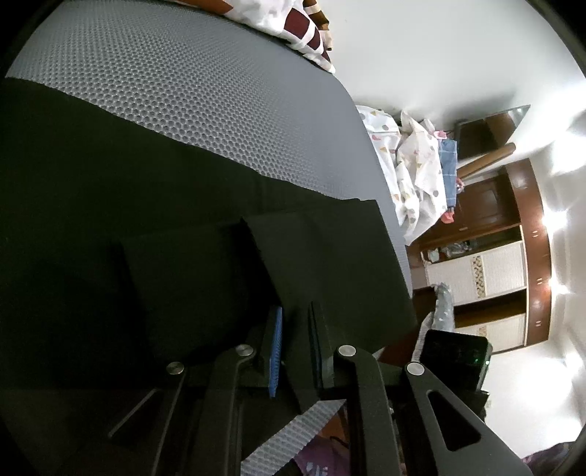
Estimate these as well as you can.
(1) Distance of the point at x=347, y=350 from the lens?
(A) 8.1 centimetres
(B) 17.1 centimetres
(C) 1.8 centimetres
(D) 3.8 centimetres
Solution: A
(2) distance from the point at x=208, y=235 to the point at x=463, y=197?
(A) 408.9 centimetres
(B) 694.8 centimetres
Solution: A
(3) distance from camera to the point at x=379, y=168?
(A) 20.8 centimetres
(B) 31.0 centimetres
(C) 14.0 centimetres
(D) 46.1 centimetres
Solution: D
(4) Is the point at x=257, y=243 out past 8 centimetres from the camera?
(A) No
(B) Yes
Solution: B
